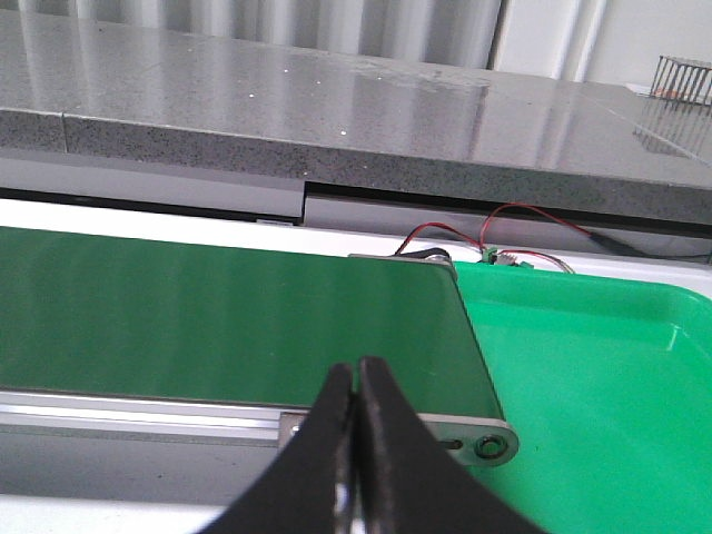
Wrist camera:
In this image, the depth of the green tray located at <600, 367> is roughly 41.9 centimeters.
In this image, the depth of the point at <537, 188> is roughly 54.8 centimeters.
In this image, the depth of the point at <710, 196> is roughly 55.5 centimeters.
In this image, the depth of the point at <108, 388> is roughly 25.9 centimeters.
